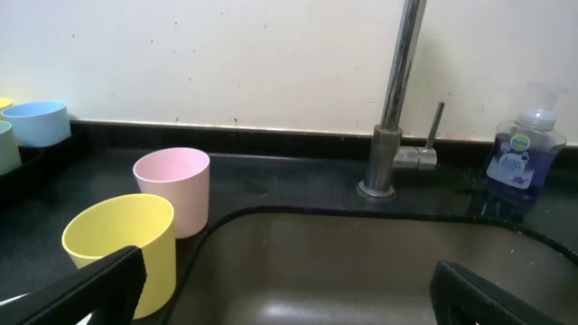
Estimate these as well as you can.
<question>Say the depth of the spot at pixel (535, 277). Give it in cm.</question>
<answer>33.8 centimeters</answer>
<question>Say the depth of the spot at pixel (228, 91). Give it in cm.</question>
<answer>46.4 centimeters</answer>
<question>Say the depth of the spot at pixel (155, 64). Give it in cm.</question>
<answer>44.9 centimeters</answer>
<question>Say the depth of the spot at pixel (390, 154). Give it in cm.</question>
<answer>37.3 centimeters</answer>
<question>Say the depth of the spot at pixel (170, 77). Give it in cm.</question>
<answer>45.6 centimeters</answer>
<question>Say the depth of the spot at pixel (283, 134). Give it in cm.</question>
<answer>47.2 centimeters</answer>
